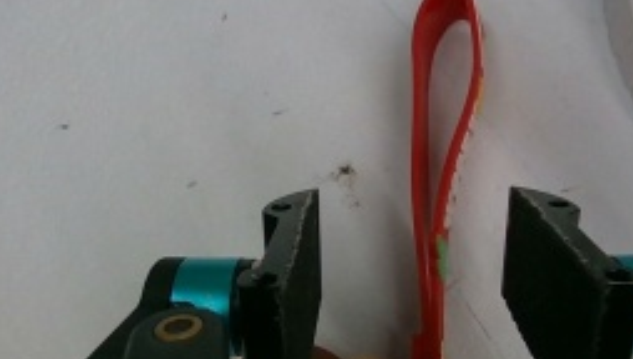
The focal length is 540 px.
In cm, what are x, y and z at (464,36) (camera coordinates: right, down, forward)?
(4.3, -4.1, 15.4)

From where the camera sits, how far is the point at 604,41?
145mm

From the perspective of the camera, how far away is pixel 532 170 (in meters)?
0.138

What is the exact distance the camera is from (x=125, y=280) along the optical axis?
0.493ft

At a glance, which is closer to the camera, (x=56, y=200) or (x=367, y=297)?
(x=367, y=297)

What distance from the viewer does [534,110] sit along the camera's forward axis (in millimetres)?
143

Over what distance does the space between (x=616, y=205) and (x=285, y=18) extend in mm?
108

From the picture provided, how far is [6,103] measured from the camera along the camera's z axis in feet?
0.588

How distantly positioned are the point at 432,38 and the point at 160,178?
3.38 inches

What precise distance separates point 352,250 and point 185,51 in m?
0.082

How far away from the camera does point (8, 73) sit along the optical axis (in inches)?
7.22

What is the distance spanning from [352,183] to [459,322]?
4.6 cm

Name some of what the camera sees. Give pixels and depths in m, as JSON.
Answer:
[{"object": "red strap", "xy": [444, 153], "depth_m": 0.144}]

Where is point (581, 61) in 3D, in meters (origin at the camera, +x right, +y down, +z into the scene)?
(0.073, -0.032, 0.145)

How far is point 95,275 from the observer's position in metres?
0.153

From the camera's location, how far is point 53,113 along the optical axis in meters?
0.174

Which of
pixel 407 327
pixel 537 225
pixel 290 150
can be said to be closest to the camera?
pixel 537 225
